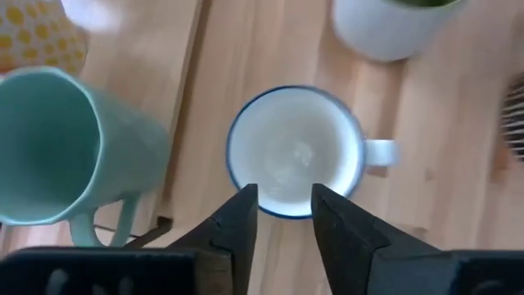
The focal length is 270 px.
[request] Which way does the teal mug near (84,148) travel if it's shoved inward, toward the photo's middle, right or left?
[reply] right
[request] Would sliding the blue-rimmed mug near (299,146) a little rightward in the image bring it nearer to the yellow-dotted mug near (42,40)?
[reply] no
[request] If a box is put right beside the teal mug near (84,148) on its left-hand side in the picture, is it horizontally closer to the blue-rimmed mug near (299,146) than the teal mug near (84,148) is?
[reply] no
